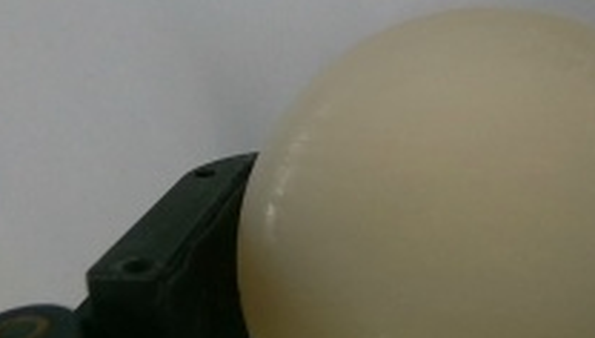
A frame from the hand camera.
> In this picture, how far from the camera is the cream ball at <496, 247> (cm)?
7.2 cm.
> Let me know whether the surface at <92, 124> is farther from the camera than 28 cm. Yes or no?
No.
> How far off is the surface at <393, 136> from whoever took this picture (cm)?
7.5 cm.
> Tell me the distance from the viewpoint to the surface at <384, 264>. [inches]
3.0 in.
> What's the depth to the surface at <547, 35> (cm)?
7.3 cm.
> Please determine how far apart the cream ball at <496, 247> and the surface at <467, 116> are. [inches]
0.6 in.
